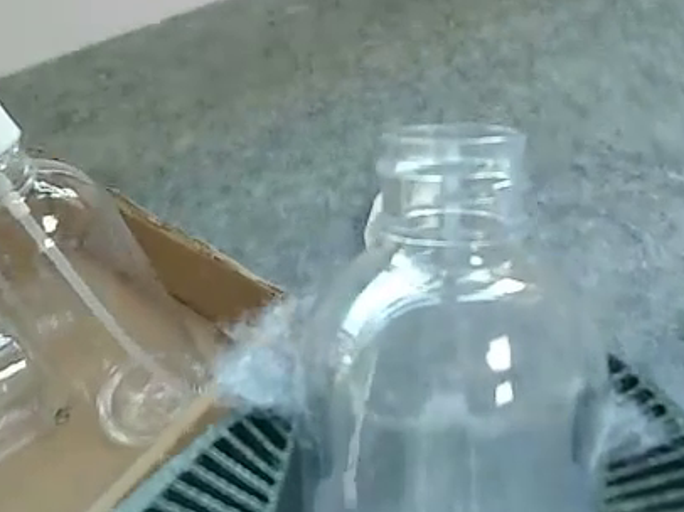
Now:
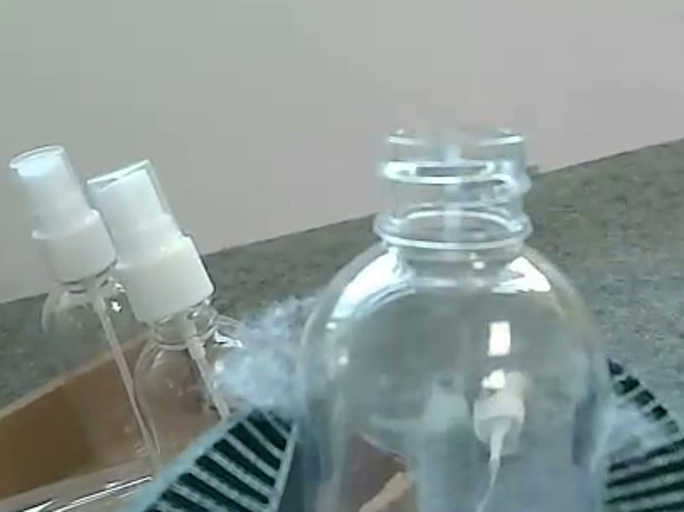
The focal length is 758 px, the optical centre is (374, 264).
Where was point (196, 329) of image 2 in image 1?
[10, 182]
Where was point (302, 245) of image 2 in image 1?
[166, 36]
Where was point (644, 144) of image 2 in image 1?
out of view
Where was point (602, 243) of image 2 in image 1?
[497, 8]
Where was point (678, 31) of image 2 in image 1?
out of view
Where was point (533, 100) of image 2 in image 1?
out of view
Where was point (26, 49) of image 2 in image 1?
out of view
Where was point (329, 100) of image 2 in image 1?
out of view
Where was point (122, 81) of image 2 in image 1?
out of view
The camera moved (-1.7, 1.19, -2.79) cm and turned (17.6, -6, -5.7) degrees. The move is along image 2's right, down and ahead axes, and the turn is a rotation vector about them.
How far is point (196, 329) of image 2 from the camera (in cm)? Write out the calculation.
Match in image 1: (10, 182)
Lens distortion: small
Corrected for the turn = (10, 182) rotated by (-17.6, 6, 5.7) degrees = (99, 384)
Disparity in x = 99 - 196 = -97 px
Pixels from centre = 99 - 374 = -275 px
Depth = (focal length * move right - pixels from centre * move ahead) / disparity = (758 * (-1.7) - (-275) * (-2.79)) / (-97) = (-1288.6 - 767.25) / (-97) = -2055.85 / (-97) = 21.2 cm
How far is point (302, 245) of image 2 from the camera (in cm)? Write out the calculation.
Match in image 1: (166, 36)
Lens distortion: small
Corrected for the turn = (166, 36) rotated by (-17.6, 6, 5.7) degrees = (268, 263)
Disparity in x = 268 - 302 = -34 px
Pixels from centre = 268 - 374 = -106 px
Depth = (focal length * move right - pixels from centre * move ahead) / disparity = (758 * (-1.7) - (-106) * (-2.79)) / (-34) = (-1288.6 - 295.74) / (-34) = -1584.34 / (-34) = 46.6 cm
